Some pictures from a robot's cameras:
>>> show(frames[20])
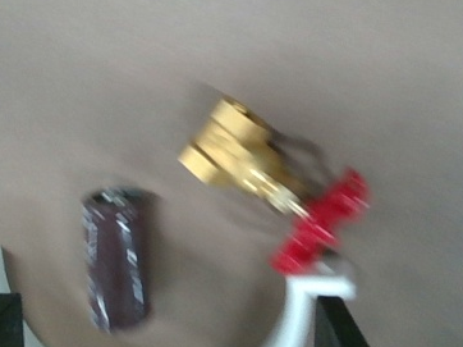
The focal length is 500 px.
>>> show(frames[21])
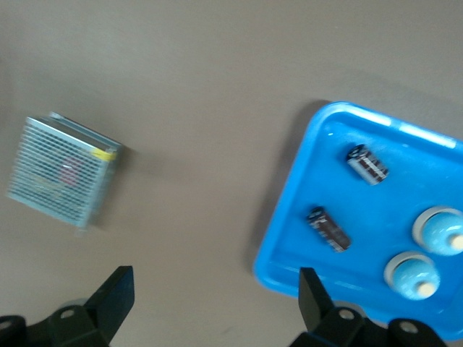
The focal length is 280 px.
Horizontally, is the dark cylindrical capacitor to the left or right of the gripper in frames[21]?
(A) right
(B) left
A
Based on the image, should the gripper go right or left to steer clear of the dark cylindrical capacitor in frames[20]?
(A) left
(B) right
B
